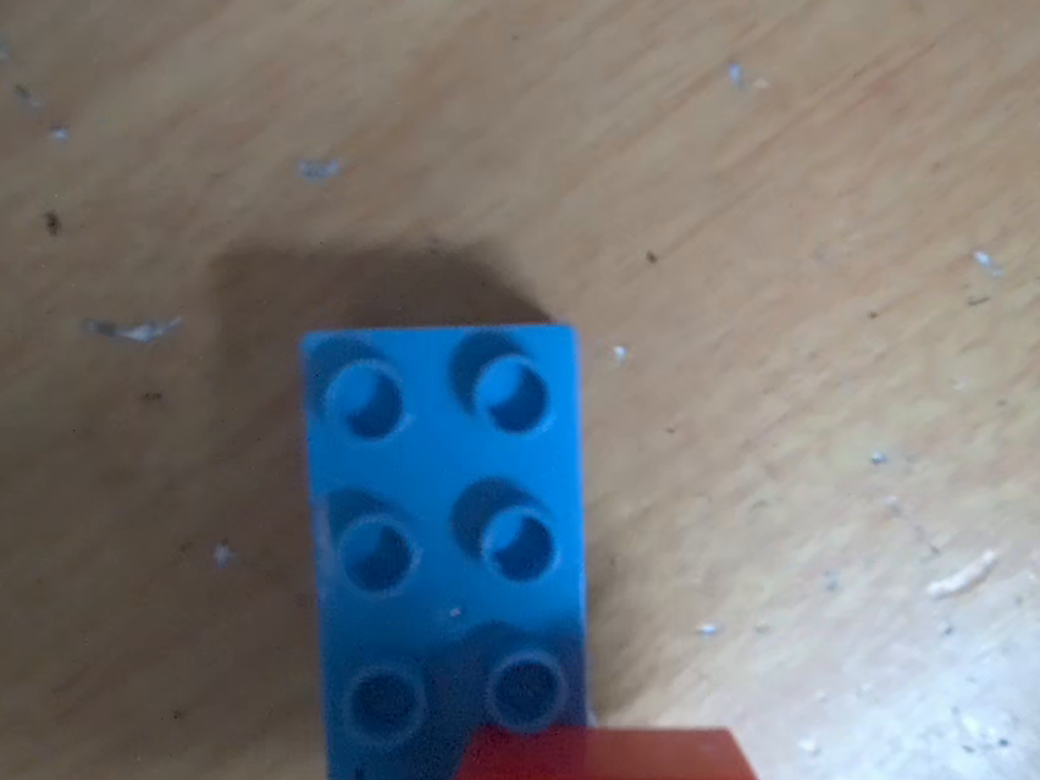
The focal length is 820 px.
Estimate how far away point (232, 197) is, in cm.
10.9
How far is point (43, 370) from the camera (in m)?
0.110
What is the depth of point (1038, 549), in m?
0.121
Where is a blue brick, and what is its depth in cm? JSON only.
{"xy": [441, 410], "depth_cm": 9.3}
